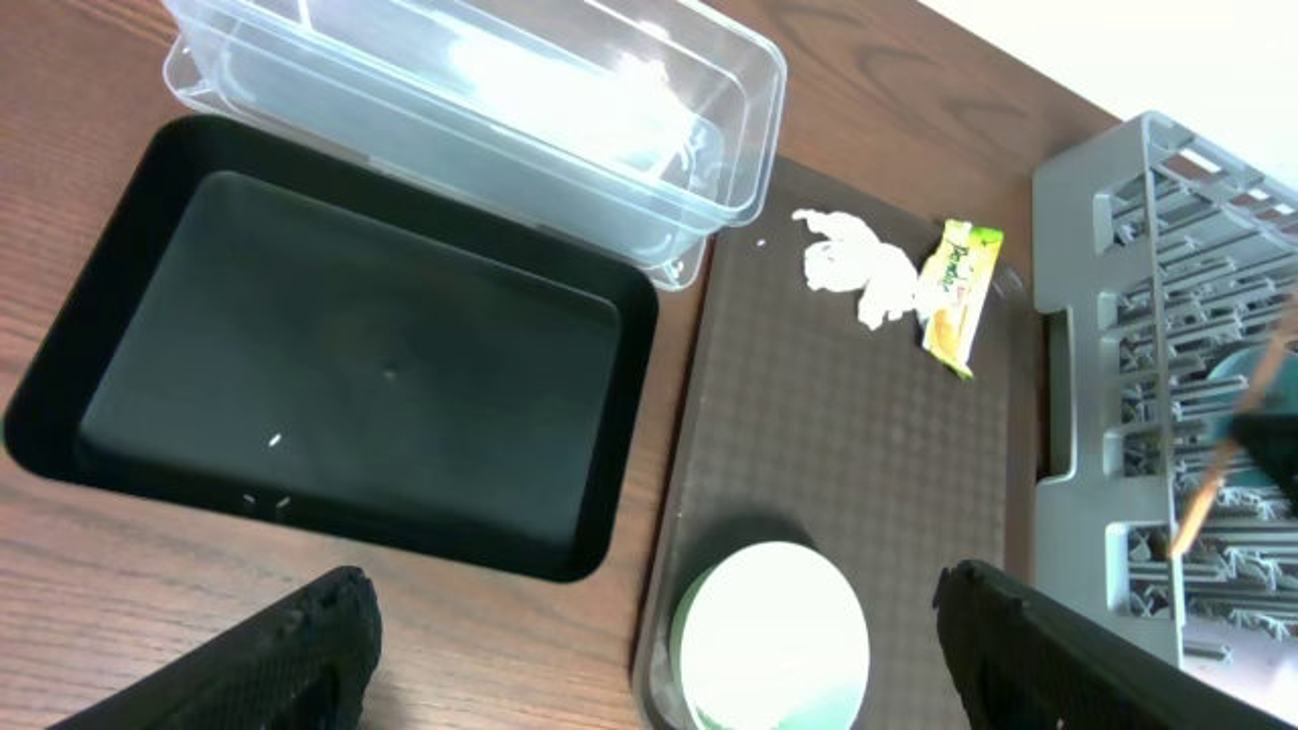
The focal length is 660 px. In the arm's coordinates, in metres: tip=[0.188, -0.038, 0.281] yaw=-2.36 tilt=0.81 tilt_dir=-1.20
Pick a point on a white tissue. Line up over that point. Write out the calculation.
White tissue: at (854, 262)
Where the gripper would land: (441, 558)
Gap right in the image ~ 0.277 m
Gap up in the image ~ 0.215 m
Image right, in the arm's axes = (cos(yaw), sin(yaw)) = (cos(-2.36), sin(-2.36)) = (-0.710, -0.704)
Image up, in the arm's axes = (-sin(yaw), cos(yaw)) = (0.704, -0.710)
Move = gap right * image right + gap up * image up = 0.277 * (-0.710, -0.704) + 0.215 * (0.704, -0.710) = (-0.045, -0.348) m
New position = tip + move = (0.188, -0.038) + (-0.045, -0.348) = (0.143, -0.386) m
Length of the move = sqrt((-0.045)**2 + (-0.348)**2) = 0.351 m
Lined up to begin with (within 0.02 m)? 0.351 >= 0.02, so no
